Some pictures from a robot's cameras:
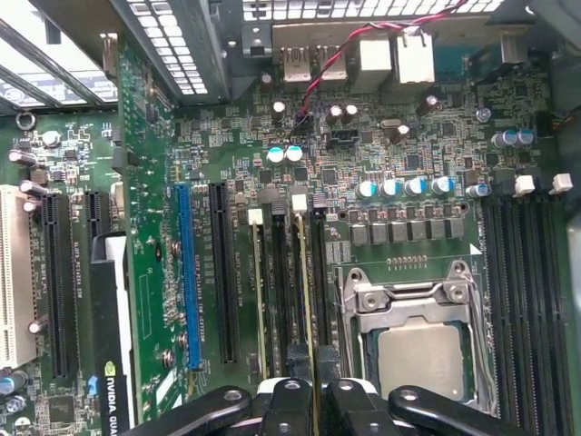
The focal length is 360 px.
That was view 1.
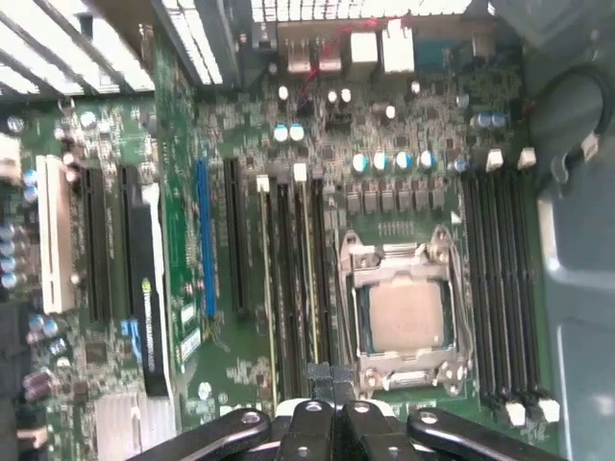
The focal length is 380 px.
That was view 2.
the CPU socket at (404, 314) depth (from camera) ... 22.4 centimeters.
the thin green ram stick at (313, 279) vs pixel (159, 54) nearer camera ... Pixel (159, 54).
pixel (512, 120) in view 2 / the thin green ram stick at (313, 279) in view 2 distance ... 16.1 centimeters.
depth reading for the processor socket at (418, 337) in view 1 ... 18.3 centimeters.
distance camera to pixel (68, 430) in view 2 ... 21.8 centimeters.
